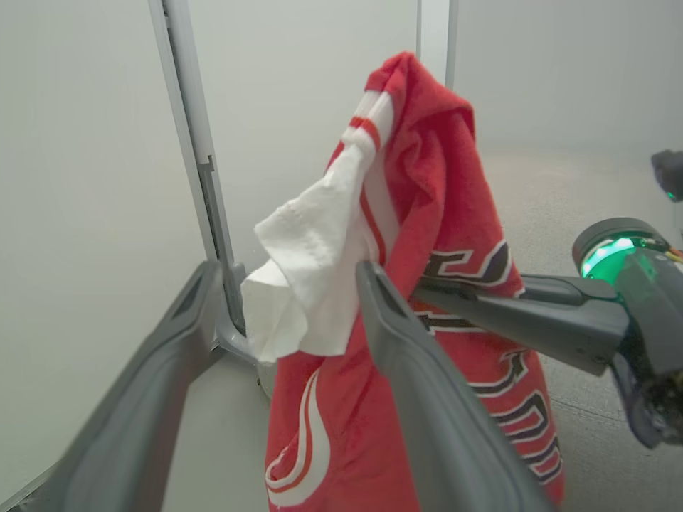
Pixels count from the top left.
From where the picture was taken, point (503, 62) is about 1.242 m away.
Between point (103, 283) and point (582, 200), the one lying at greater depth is point (582, 200).
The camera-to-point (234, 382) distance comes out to 0.794 m.
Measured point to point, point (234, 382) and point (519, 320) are 0.768 m apart.
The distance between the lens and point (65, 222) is 0.483 m.
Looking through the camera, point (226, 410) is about 0.728 m away.
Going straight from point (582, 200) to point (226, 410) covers 0.826 m.
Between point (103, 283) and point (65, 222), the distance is 0.122 m.
